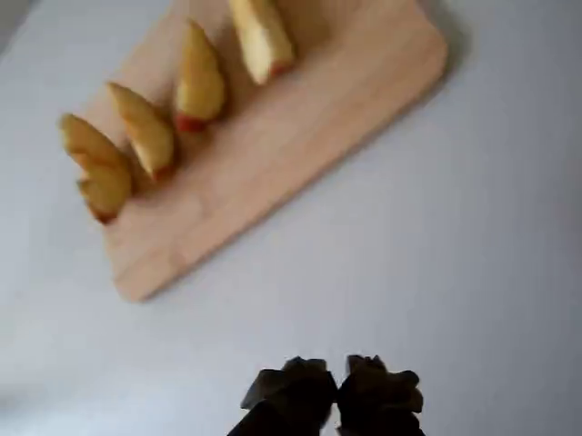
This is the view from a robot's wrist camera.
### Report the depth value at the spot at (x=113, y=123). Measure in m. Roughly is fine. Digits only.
0.26

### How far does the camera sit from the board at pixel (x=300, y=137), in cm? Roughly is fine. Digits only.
18

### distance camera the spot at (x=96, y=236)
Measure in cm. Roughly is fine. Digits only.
26

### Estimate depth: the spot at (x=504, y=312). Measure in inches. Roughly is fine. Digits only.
5

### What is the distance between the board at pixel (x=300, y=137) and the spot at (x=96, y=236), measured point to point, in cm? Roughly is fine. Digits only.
19

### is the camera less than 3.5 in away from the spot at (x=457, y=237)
No

